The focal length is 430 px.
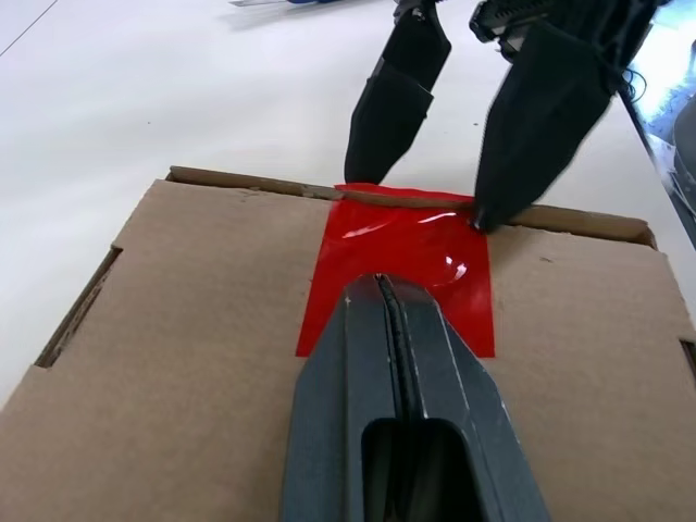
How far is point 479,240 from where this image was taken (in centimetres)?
11.6

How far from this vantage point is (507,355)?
3.84 inches

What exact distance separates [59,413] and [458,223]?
10.6 cm

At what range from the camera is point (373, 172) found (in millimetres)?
163

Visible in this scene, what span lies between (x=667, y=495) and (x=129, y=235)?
0.137m

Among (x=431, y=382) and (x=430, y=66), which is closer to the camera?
(x=431, y=382)

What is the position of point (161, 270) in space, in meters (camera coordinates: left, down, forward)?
(0.049, 0.002, 0.112)

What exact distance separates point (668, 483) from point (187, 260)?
11.6cm

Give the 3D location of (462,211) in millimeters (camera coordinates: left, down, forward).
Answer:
(-33, -15, 123)

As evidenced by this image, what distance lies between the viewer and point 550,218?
4.78 inches

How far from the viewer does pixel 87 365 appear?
0.096 meters

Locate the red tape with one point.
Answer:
[400, 266]

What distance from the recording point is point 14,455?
3.25 inches

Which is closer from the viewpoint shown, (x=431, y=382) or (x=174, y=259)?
(x=431, y=382)

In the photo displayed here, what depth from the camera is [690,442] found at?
84 millimetres

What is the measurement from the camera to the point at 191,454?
0.084m

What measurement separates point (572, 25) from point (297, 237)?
8.8 centimetres

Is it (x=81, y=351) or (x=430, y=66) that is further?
(x=430, y=66)
